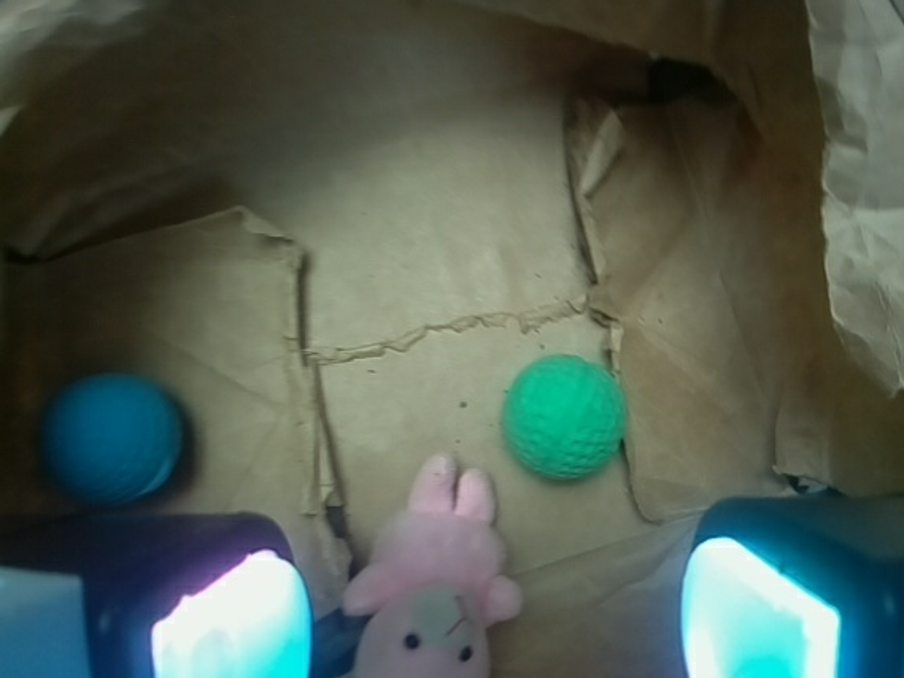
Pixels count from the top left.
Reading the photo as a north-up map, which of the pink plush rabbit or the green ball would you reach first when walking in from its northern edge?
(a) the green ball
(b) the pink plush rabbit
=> (a) the green ball
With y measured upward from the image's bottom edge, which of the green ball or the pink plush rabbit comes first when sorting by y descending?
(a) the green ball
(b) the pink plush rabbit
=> (a) the green ball
